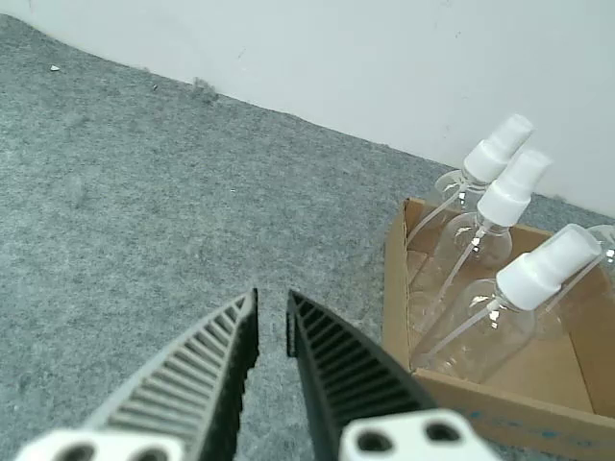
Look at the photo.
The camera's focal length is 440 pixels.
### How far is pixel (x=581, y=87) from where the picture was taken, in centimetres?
Around 51.1 cm

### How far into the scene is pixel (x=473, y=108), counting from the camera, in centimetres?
Around 55.4 cm

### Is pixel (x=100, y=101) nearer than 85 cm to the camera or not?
Yes

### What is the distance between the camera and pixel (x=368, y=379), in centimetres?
Around 8.9 cm

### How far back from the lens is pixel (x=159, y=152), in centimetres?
Around 47.1 cm

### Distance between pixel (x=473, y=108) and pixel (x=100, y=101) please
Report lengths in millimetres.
Around 448 mm

